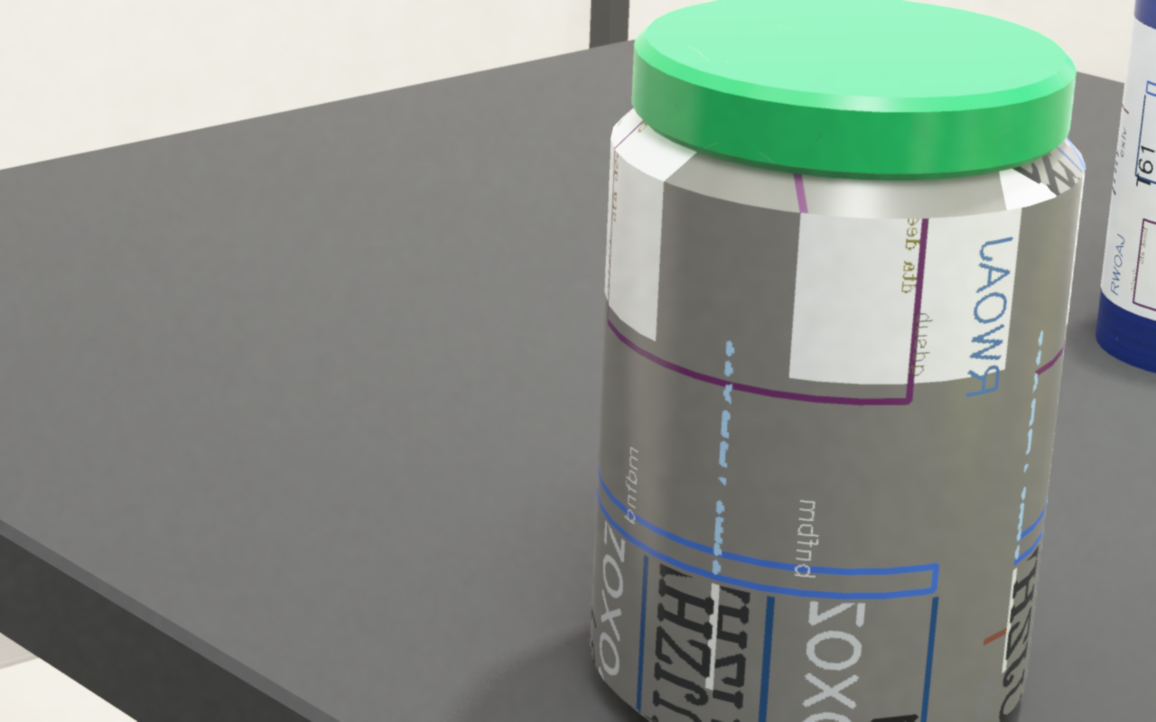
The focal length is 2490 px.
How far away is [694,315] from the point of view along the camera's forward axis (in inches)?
17.52

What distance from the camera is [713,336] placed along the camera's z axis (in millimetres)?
444

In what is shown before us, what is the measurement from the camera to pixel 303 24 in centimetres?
319.8

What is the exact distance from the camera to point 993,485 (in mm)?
456

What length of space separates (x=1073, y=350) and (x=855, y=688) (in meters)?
0.255

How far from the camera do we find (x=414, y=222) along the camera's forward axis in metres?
0.778

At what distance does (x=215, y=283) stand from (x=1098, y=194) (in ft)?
0.994

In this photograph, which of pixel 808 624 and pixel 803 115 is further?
pixel 808 624

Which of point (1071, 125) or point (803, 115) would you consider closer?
point (803, 115)

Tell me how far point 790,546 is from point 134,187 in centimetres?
40.5

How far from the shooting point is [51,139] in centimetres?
302.7

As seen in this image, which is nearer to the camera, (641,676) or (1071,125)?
(641,676)

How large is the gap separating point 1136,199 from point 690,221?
26.5 centimetres

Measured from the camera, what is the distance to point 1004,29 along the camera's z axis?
1.558ft

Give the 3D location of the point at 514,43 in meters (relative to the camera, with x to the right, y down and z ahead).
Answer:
(-0.087, -0.436, 3.417)

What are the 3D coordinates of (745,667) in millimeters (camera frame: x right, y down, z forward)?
(31, 57, 462)

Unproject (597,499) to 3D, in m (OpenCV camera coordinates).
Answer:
(0.004, 0.027, 0.492)

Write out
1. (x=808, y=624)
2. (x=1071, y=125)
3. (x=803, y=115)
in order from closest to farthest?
(x=803, y=115) < (x=808, y=624) < (x=1071, y=125)

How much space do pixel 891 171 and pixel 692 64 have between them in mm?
41

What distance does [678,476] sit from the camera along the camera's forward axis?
458 millimetres

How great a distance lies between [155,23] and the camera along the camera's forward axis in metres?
3.066

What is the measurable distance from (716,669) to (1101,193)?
0.413 meters

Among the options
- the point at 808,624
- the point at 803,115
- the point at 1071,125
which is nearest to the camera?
the point at 803,115
